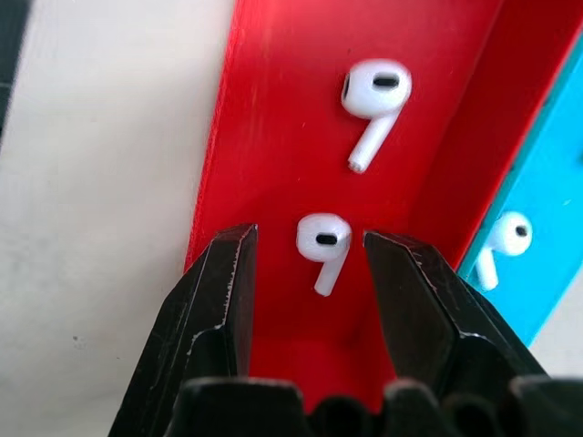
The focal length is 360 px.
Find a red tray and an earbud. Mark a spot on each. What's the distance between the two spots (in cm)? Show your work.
Red tray: at (483, 59), depth ≈ 10.1 cm
Earbud: at (377, 84), depth ≈ 9.5 cm
Offset in the image plane ≈ 3.3 cm
Depth offset = 10.1 - 9.5 = 0.6 cm
Total distance = √(offset in the image plane² + depth offset²) = √(3.3² + 0.6²) = 3.4 cm
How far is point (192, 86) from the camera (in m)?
0.101
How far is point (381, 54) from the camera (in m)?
0.102
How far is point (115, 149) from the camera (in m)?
0.106
